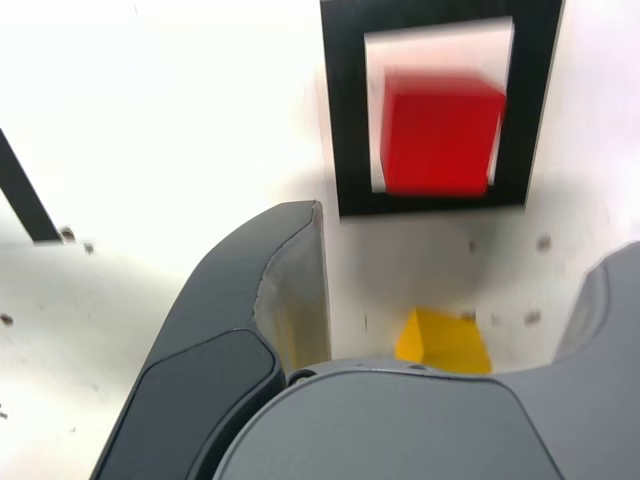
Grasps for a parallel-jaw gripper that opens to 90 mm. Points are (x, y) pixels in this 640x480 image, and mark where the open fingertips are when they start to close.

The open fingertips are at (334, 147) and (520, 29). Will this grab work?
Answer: Yes

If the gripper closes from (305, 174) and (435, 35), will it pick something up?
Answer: No

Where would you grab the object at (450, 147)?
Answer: [[360, 125], [500, 126]]

